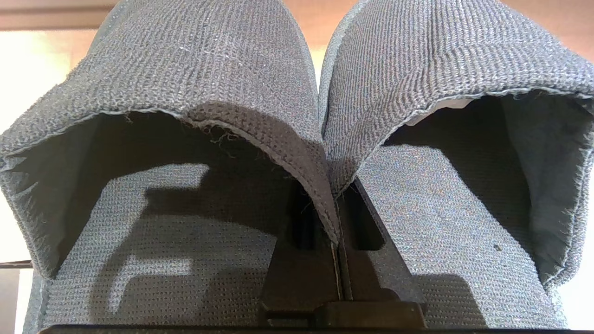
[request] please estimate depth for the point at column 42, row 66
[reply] 68.0 cm
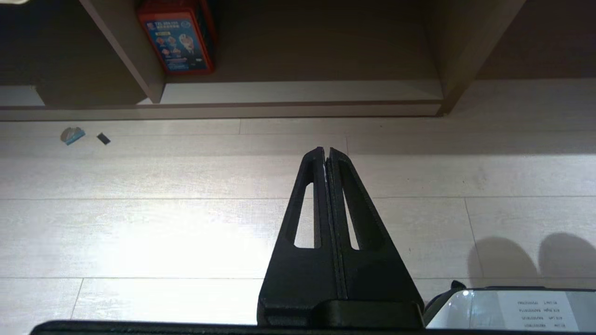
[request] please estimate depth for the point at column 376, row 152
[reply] 83.4 cm
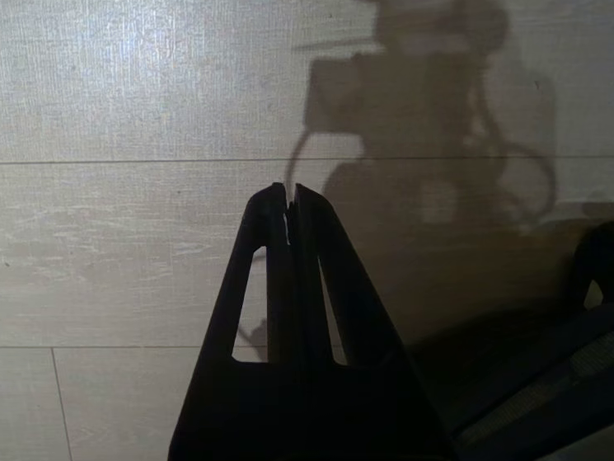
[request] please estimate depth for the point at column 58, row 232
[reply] 48.1 cm
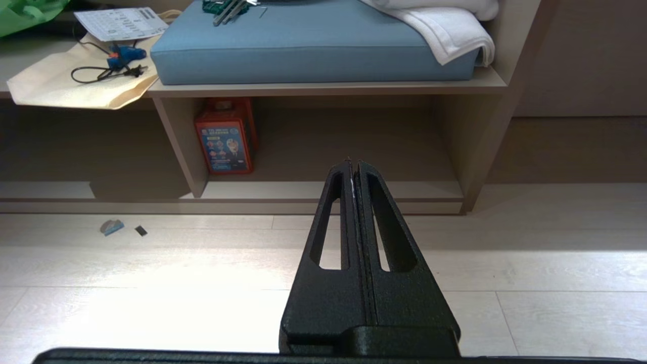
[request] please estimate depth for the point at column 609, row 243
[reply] 91.3 cm
